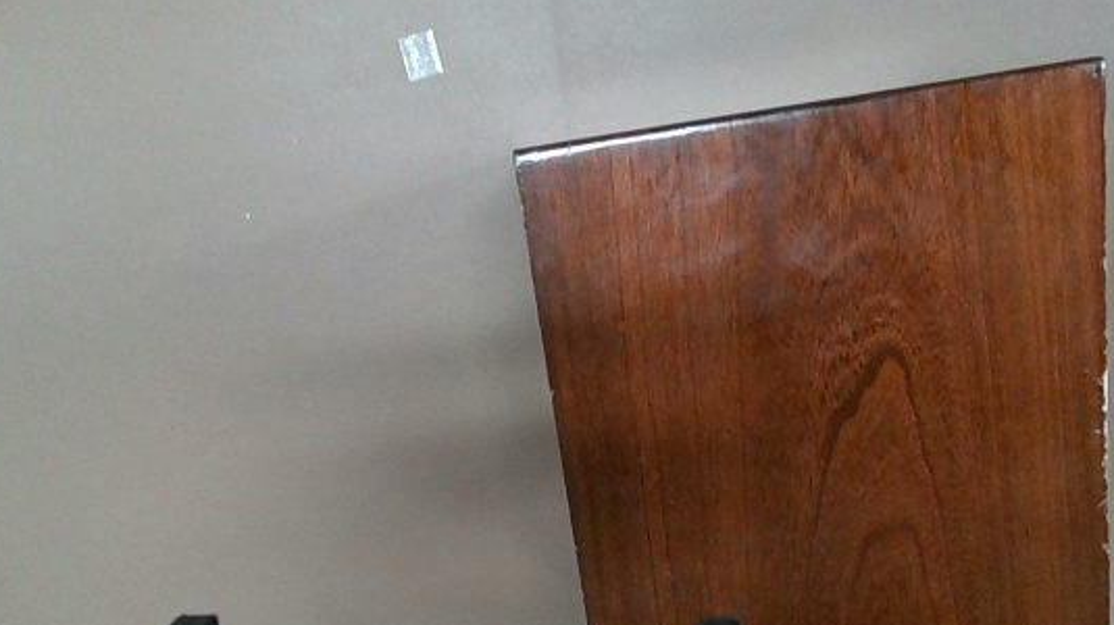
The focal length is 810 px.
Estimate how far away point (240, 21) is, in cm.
54.7
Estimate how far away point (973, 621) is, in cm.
39.7
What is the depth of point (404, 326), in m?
0.588
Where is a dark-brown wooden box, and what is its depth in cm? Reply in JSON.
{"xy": [825, 313], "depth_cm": 36.5}
